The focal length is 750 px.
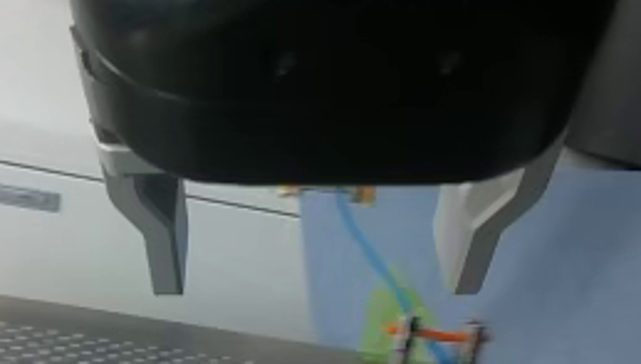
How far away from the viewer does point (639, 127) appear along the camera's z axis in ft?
3.933

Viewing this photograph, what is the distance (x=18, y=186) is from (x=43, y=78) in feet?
0.961

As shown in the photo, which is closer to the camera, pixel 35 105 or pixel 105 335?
pixel 105 335

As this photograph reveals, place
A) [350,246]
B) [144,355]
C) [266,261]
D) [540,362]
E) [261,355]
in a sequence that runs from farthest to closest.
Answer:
1. [266,261]
2. [350,246]
3. [540,362]
4. [261,355]
5. [144,355]

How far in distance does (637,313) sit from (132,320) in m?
0.625

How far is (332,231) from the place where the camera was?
3.360 feet

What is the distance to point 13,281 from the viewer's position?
3.430 feet

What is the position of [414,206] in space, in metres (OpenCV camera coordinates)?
(0.133, 0.036, 1.083)

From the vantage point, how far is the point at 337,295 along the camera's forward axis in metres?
0.926

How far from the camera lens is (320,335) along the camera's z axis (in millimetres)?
873

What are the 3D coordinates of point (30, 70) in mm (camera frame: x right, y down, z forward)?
(-489, -189, 1260)

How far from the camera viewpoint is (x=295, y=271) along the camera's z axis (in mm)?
1091

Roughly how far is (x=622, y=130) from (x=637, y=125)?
0.83 inches

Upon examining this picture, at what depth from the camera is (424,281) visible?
96.1cm

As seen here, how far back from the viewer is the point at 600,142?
4.031 feet

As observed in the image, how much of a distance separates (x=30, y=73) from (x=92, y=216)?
0.351 m

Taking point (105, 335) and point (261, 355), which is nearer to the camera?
point (105, 335)

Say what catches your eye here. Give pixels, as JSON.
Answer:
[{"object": "cable", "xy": [397, 295]}, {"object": "orange clip", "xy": [431, 335]}]
